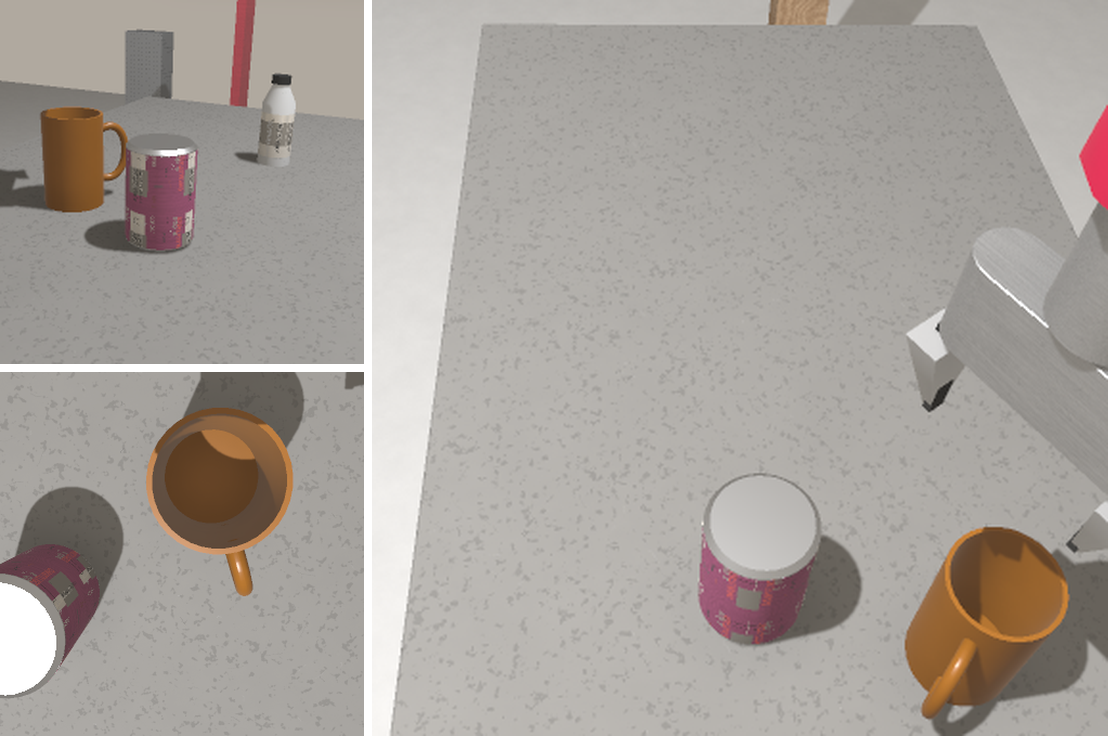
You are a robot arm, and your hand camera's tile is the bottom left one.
Where along the depth axis is the mug at (220, 485), counting from the camera? Use inches. Leave out the unit. 14.0
Where along the depth axis is the can at (19, 620), counting from the camera? Use inches. Leave out the unit. 10.5
Where along the depth axis is the spot at pixel (352, 492), counting from the camera? Use inches. Leave out the unit. 14.1
Where along the depth axis is the spot at pixel (292, 577), counting from the camera? Use inches. Leave out the unit. 14.6
